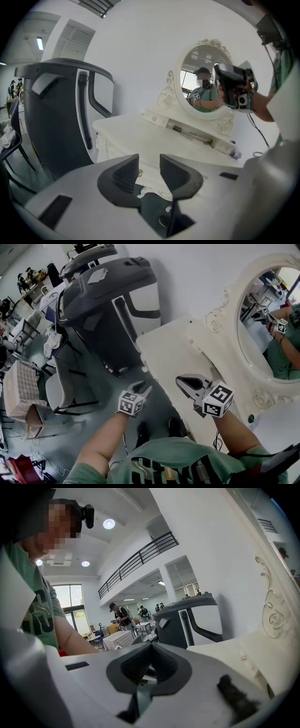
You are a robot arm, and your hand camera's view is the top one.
Query: Taking depth into account, what's the distance between pixel x=103, y=143 and pixel x=205, y=149? Answer in inches. Round it. Spell it out.
Result: twenty-three inches
Query: How far does the camera sit from pixel x=202, y=129? Answer in inches. Round it. Spell it out.
Result: fifteen inches
Query: How far apart are pixel x=110, y=69 and pixel x=103, y=86 in real space, point to point? Answer in inches. Round it. Spell it out.
Result: twenty-one inches
Query: Can you tell me which is farther away, pixel x=110, y=69 or pixel x=103, y=143?
Result: pixel x=110, y=69
Query: Estimate the distance between the camera and pixel x=205, y=149. Answer in inches. Round it. Spell it out.
Result: fourteen inches
